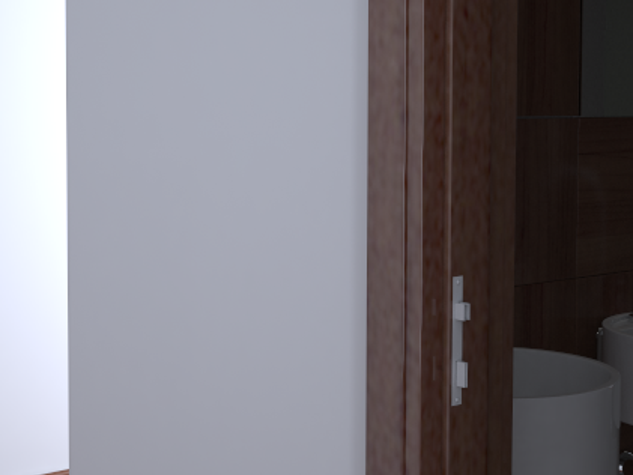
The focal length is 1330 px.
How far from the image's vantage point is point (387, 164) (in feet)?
4.61

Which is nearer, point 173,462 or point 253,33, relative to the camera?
point 253,33

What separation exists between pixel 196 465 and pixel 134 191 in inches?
15.3

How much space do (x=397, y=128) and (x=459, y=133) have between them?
0.21 feet

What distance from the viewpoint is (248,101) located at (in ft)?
5.46

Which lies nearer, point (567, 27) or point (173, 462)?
point (173, 462)

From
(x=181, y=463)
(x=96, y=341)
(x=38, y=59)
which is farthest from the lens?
(x=38, y=59)

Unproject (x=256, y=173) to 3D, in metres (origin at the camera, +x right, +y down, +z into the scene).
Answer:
(-0.07, -0.08, 1.66)

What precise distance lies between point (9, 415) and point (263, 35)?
2793mm

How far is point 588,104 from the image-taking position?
2611 millimetres

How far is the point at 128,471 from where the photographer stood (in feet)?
6.35

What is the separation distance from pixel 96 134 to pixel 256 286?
421 mm

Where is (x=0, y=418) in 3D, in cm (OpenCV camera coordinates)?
(-97, 56, 414)

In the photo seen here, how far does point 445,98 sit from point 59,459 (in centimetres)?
318

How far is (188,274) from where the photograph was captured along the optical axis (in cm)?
179

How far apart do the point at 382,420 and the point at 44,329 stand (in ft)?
9.61

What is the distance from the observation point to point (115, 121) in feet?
6.25

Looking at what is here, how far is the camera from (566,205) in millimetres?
2599

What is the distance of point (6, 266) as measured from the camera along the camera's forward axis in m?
4.11

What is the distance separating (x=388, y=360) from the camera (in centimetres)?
142

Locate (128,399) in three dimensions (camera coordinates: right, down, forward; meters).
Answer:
(-0.27, 0.23, 1.92)

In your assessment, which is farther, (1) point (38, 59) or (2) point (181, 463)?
(1) point (38, 59)

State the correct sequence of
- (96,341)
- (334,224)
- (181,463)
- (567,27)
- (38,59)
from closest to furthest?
(334,224), (181,463), (96,341), (567,27), (38,59)
